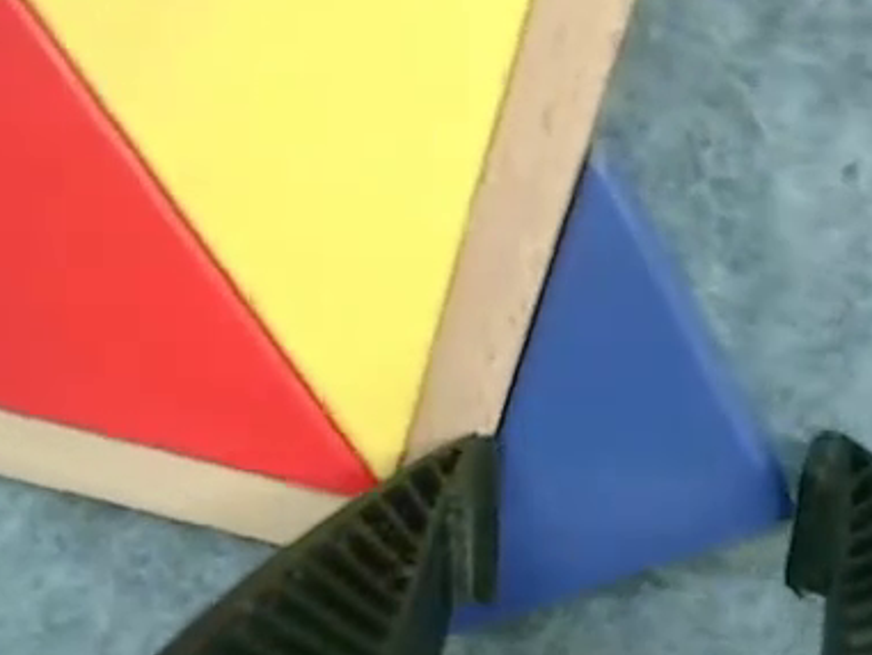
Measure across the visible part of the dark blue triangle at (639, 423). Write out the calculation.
Real size ≈ 3.3 cm
Edges: (510, 392), (779, 457)
Size in the image = √((779 − 510)² + (457 − 392)²) = 277 px
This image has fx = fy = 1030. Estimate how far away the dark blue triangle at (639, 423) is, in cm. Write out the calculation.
Distance = focal length × real size / size in the image = 1030 × 3.3 / 277 = 12.3 cm
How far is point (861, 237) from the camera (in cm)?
11.1
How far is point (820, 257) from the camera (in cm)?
11.2
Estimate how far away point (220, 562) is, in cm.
13.1
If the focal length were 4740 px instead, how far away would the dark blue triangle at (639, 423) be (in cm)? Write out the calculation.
Distance = focal length × real size / size in the image = 4740 × 3.3 / 277 = 56.5 cm
